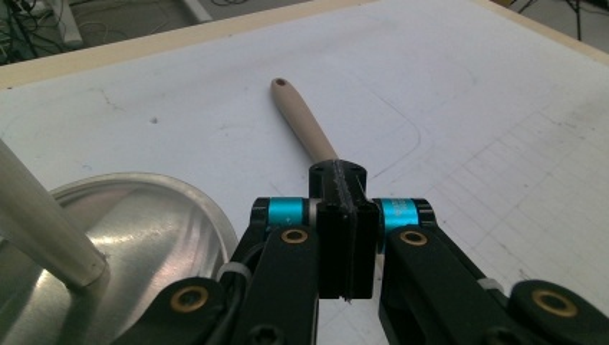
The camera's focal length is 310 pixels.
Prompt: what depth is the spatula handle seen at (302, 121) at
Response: 0.244 m

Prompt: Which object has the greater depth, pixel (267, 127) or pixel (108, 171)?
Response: pixel (267, 127)

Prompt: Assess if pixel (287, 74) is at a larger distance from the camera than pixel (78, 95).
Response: yes

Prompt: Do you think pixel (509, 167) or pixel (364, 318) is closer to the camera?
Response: pixel (364, 318)

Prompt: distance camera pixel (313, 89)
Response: 0.295 m

